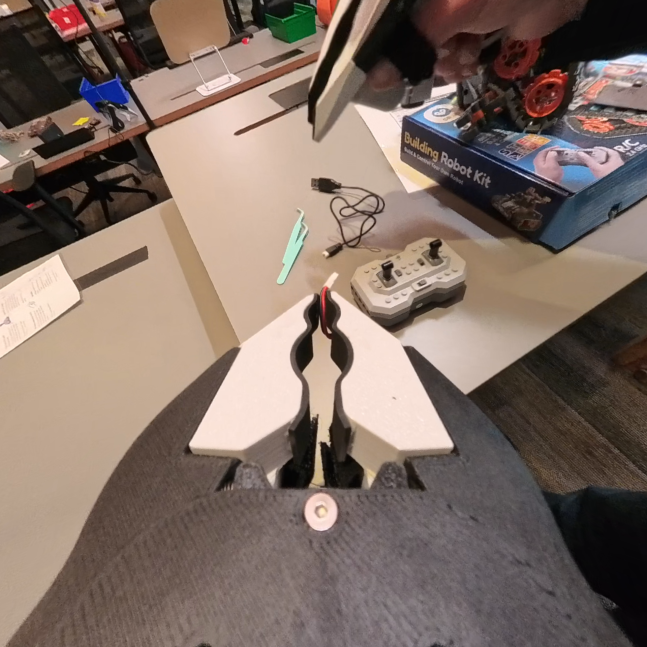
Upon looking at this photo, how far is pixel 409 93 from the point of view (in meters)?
0.334

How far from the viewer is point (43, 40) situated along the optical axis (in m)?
2.287

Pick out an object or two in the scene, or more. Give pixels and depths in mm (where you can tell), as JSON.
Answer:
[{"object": "beige table", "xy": [245, 196], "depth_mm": 413}, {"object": "thin red-and-black wire", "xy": [322, 316]}, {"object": "tweezers", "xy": [292, 245], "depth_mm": 338}, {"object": "blue kit box", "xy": [525, 175], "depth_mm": 261}, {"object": "printed sheet", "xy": [31, 304], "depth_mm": 567}, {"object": "grey remote controller", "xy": [409, 280], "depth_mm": 245}]

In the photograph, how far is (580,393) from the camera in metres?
1.067

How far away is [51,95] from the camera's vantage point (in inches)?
72.63

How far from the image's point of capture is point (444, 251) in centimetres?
26.0

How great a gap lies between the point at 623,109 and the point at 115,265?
83.3 cm

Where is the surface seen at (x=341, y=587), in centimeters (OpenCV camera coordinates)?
(0.3, 4.0, 4.1)

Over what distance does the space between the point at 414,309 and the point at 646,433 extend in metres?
1.338

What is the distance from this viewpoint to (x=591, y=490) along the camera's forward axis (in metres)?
0.486

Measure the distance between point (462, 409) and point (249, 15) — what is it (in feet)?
22.220

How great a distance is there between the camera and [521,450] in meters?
1.004

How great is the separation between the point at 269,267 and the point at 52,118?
2.323 meters

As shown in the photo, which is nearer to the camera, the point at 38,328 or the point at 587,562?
the point at 587,562

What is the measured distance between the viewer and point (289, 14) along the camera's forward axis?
9.719ft

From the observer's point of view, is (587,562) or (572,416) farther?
(572,416)

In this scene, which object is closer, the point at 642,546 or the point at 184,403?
the point at 184,403

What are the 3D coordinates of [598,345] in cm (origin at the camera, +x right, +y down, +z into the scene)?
(116.5, 9.2, 114.9)
